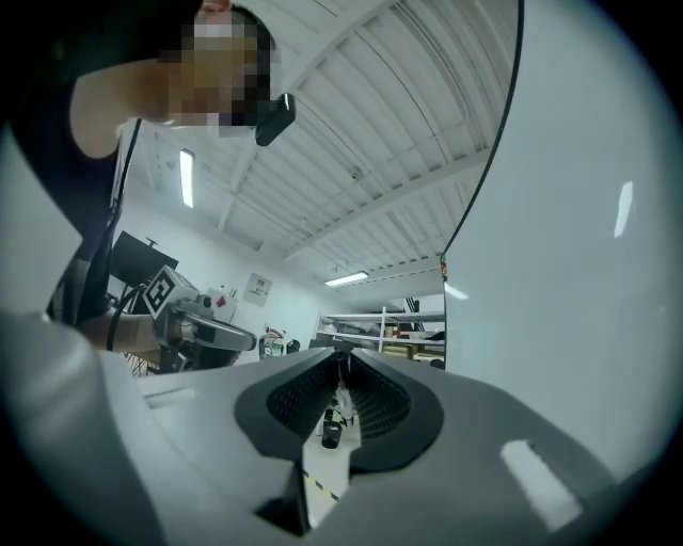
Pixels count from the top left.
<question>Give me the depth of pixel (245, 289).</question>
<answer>Approximately 9.1 ft.</answer>
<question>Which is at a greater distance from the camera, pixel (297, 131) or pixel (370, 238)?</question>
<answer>Pixel (370, 238).</answer>
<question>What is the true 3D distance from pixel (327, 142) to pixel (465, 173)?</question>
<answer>Approximately 4.3 ft.</answer>
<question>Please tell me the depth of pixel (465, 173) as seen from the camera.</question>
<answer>Approximately 3.6 ft.</answer>
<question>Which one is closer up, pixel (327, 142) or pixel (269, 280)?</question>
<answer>Pixel (327, 142).</answer>
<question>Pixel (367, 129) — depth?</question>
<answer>Approximately 3.8 ft.</answer>
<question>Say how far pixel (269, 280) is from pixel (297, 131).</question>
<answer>Approximately 8.8 ft.</answer>
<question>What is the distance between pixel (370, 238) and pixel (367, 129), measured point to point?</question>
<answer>Approximately 5.2 ft.</answer>
